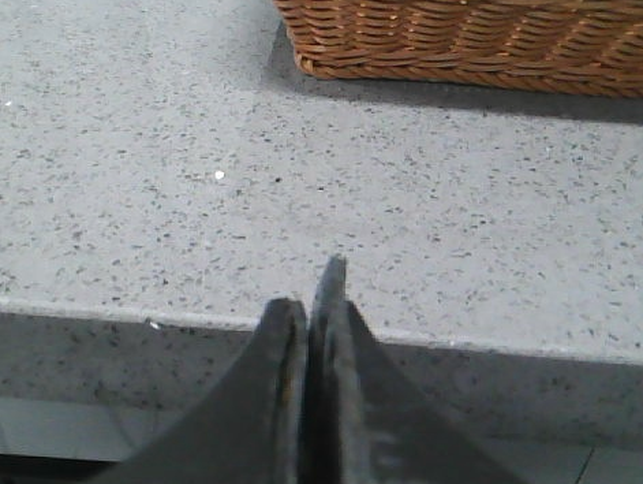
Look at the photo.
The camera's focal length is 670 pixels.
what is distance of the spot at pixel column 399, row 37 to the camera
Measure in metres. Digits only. 0.276
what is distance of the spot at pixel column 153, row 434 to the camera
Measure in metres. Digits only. 0.202
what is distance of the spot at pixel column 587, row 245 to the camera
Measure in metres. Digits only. 0.218
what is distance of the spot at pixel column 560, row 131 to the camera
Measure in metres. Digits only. 0.276
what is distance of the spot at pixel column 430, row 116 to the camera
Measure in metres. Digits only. 0.280
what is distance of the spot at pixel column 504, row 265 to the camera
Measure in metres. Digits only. 0.207
